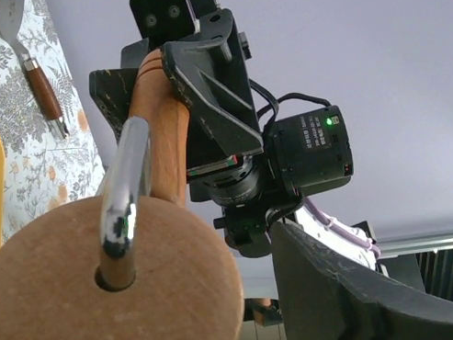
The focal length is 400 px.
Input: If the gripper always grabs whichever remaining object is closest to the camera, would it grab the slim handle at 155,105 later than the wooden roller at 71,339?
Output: yes
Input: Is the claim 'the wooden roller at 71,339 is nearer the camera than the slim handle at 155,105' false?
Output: no
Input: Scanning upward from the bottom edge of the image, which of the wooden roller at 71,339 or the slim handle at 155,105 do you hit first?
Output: the wooden roller
